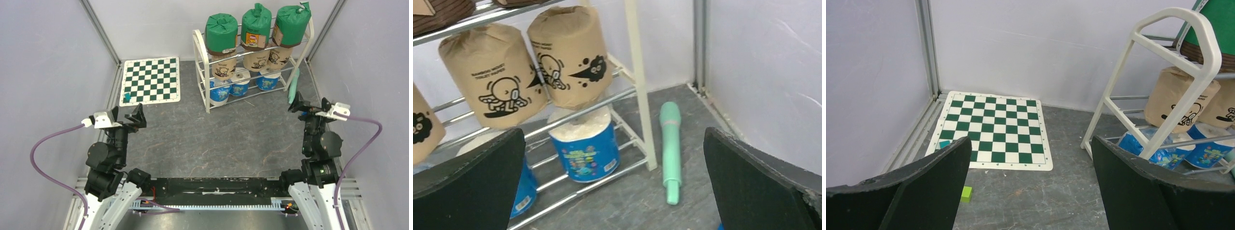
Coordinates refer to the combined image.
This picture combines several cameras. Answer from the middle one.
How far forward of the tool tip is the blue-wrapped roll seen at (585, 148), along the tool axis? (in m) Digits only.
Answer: 0.169
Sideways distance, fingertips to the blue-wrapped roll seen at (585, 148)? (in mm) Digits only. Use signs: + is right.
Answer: -48
